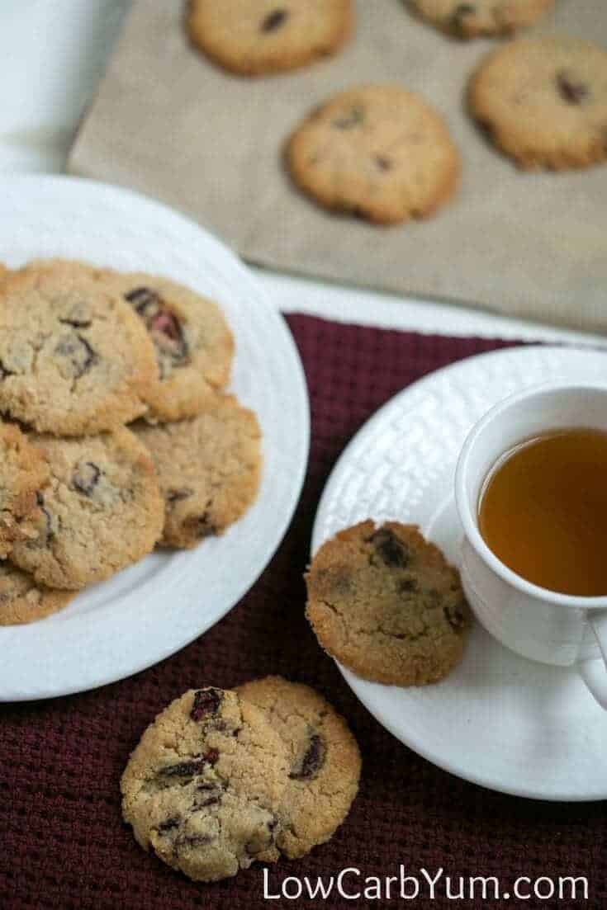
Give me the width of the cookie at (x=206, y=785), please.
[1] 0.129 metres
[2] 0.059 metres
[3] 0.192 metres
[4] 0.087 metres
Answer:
2
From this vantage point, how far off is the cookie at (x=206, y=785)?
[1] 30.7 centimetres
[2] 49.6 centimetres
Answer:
2
